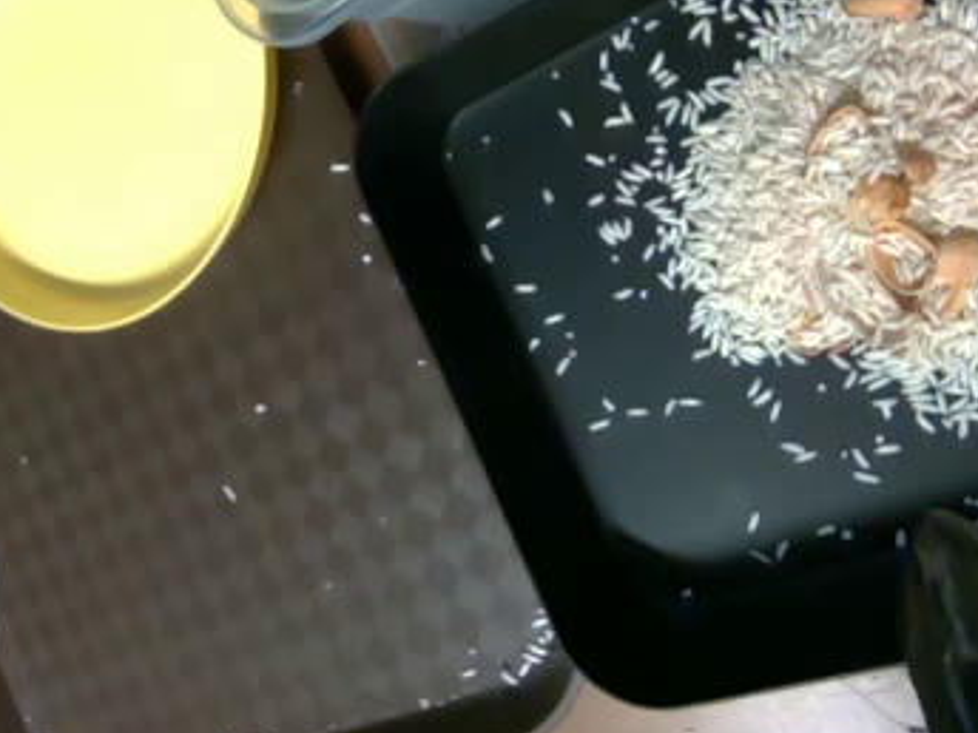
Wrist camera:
Q1. Sorting detections by x ascending, would the pale-yellow plate near (78,80) come before or after an object sitting exactly at the image centre?
A1. before

Q2. Would lifting the black tray near (689,623) straight up in the picture leave it on the right side of the image?
A2. yes

